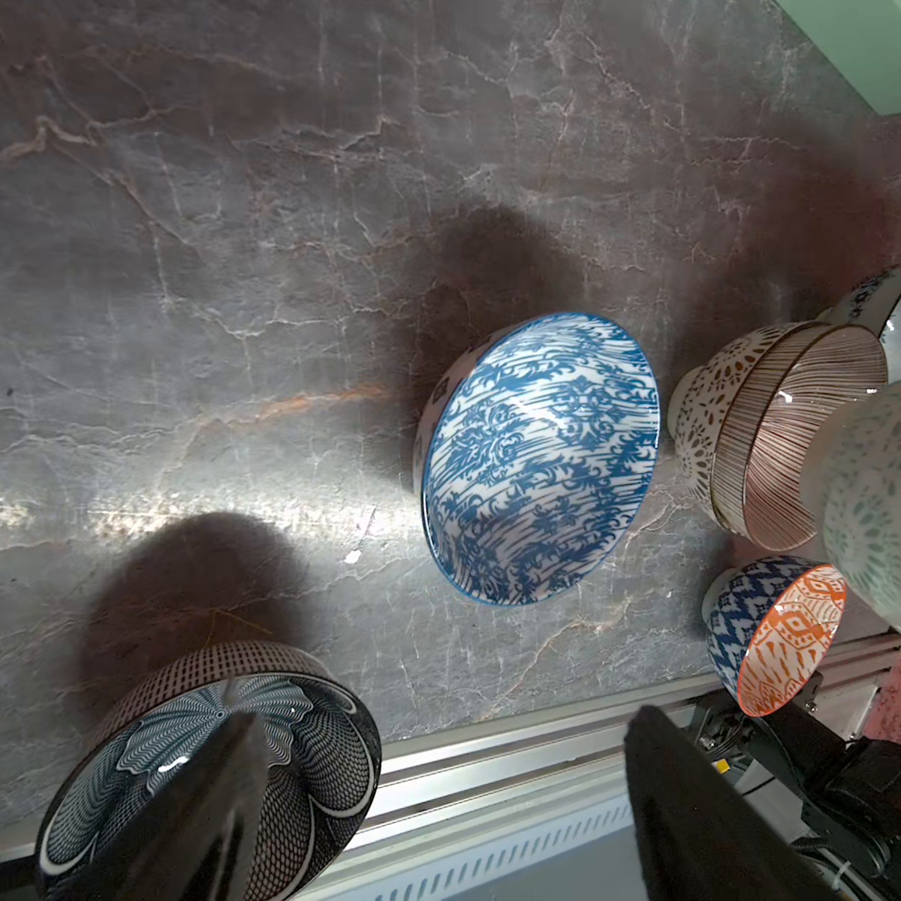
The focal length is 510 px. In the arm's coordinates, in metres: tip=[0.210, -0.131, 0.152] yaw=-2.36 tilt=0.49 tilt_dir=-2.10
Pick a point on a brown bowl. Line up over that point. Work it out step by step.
Brown bowl: pixel (699, 421)
Spot straight below the gripper: (290, 466)
Offset right in the image ≈ 0.197 m
Offset up in the image ≈ 0.003 m
Image right, in the arm's axes = (cos(yaw), sin(yaw)) = (cos(-2.36), sin(-2.36)) = (-0.710, -0.704)
Image up, in the arm's axes = (-sin(yaw), cos(yaw)) = (0.704, -0.710)
Move = offset right × image right + offset up × image up = 0.197 × (-0.710, -0.704) + 0.003 × (0.704, -0.710) = (-0.138, -0.141) m
New position = tip + move = (0.210, -0.131) + (-0.138, -0.141) = (0.072, -0.272) m
Length of the move = √((-0.138)² + (-0.141)²) = 0.197 m
Lined up to begin with (within 0.02 m)? 0.197 ≥ 0.02, so no
